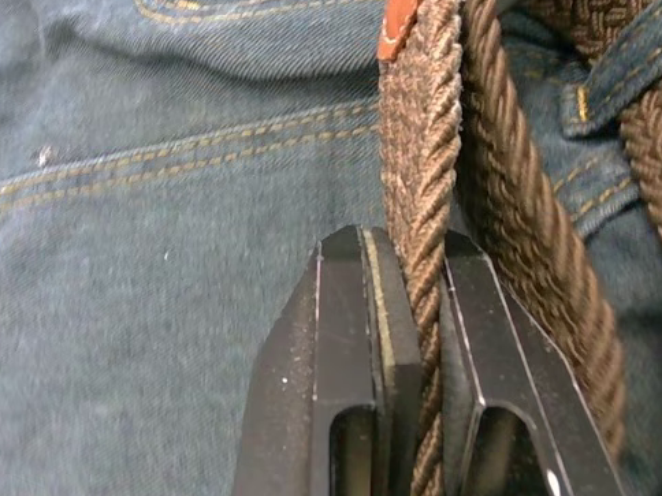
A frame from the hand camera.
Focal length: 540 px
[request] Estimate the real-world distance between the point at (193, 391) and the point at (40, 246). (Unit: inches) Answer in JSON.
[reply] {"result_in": 2.8}
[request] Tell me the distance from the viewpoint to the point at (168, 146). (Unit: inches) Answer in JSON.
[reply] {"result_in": 6.0}
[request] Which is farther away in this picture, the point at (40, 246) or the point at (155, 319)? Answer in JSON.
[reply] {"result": "point at (40, 246)"}
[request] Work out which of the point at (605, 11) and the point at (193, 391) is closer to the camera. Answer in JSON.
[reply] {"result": "point at (605, 11)"}
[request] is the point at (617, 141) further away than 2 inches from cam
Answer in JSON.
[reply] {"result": true}
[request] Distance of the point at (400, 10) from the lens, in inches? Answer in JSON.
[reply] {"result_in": 3.3}
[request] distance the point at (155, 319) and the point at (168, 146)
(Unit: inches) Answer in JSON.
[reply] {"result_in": 1.9}
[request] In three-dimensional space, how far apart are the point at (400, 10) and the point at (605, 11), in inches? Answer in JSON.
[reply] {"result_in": 2.1}
